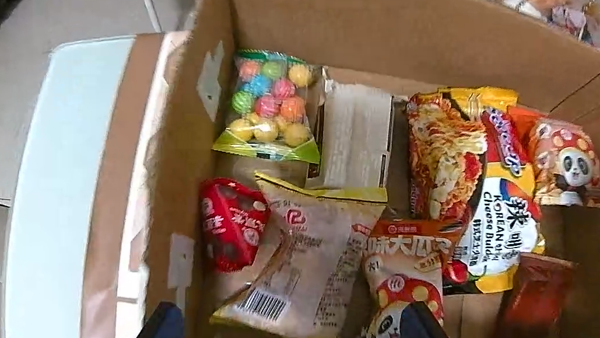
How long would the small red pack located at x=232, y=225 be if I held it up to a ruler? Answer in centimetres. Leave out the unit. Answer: 5.9
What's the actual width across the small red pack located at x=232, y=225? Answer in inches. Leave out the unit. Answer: 1.6
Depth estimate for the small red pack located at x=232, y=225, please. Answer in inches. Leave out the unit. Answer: 8.5
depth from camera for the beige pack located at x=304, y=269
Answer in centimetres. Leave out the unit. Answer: 19.9
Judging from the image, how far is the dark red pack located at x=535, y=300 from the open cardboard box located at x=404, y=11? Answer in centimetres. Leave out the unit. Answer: 23.6
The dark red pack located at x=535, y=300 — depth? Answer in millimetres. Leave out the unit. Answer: 225
